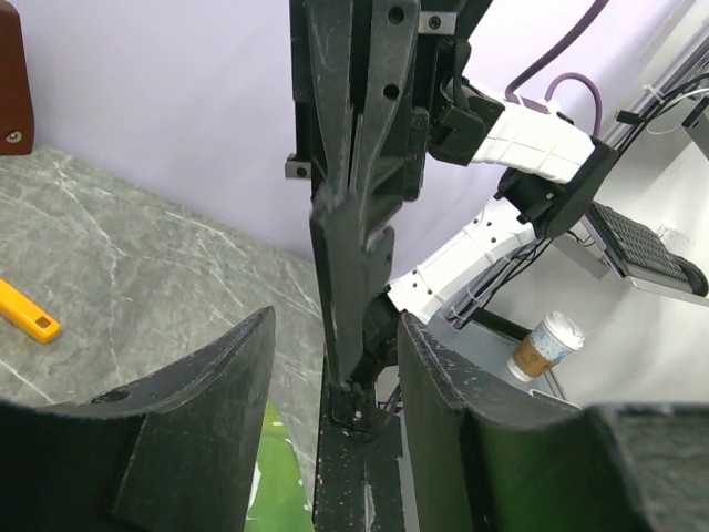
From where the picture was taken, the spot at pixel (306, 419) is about 55 cm away.
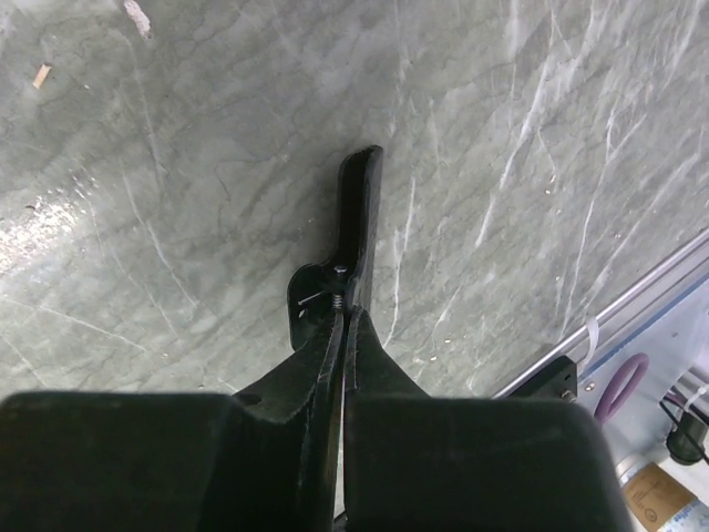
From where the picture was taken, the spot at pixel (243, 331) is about 16 cm away.
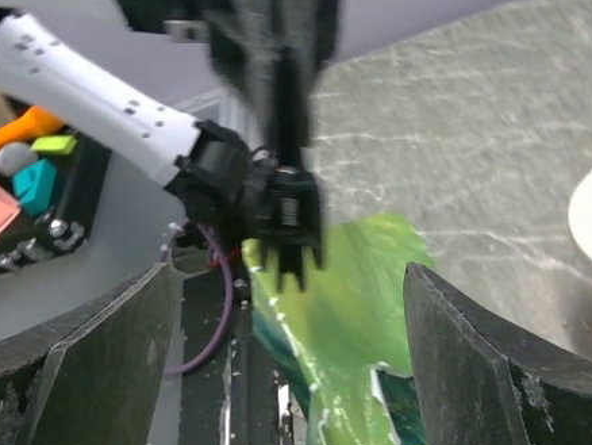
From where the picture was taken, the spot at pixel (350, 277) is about 35 cm away.
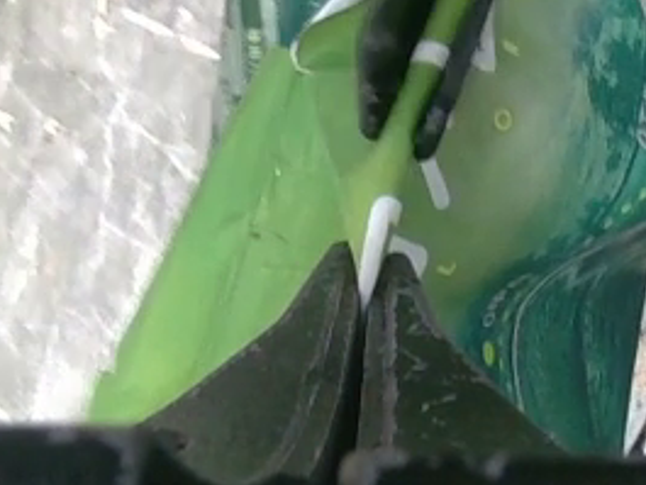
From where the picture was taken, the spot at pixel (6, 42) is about 33 cm away.
